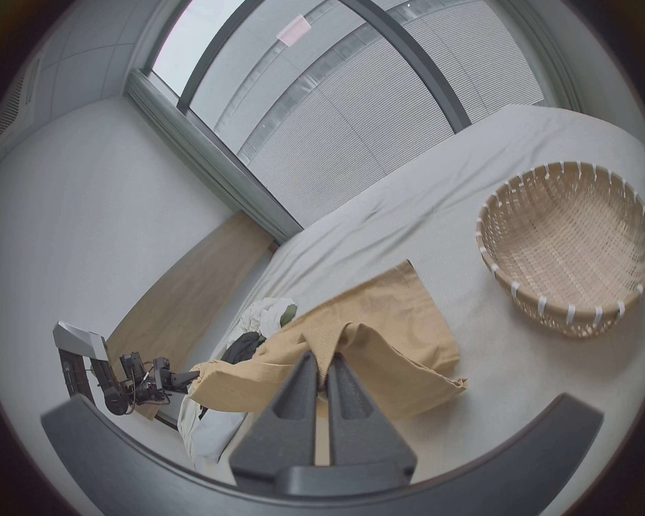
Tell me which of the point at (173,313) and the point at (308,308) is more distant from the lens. The point at (173,313).
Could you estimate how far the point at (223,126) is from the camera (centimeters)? Around 108.7 centimetres.
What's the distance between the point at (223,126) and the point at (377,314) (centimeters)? Around 166.0 centimetres.
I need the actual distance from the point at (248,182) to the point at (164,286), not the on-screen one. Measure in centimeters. Around 91.3 centimetres.
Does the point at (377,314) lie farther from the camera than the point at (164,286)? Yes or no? No.
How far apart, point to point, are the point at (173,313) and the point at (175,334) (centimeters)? Around 11.2 centimetres.
